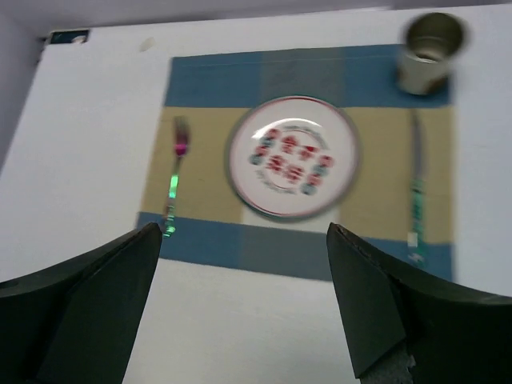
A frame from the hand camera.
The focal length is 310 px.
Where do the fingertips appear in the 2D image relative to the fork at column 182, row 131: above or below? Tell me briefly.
The fingertips appear below the fork at column 182, row 131 in the 2D image.
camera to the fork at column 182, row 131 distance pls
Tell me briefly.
Estimated at 54.3 cm.
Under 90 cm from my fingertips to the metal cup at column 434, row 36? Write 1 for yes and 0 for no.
1
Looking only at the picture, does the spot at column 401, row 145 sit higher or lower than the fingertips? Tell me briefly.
In the picture, the spot at column 401, row 145 appears higher than the fingertips.
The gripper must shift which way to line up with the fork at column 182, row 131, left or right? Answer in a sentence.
I'd say left.
